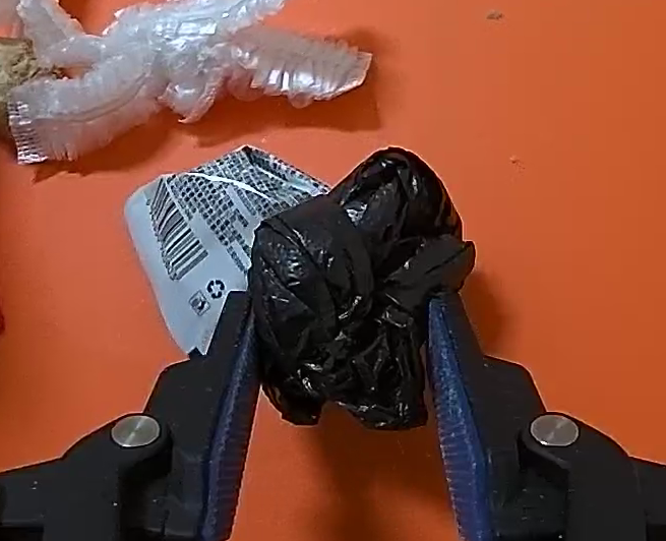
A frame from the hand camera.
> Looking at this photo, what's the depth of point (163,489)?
~76 mm
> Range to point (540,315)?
~144 mm
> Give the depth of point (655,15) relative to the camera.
~163 mm
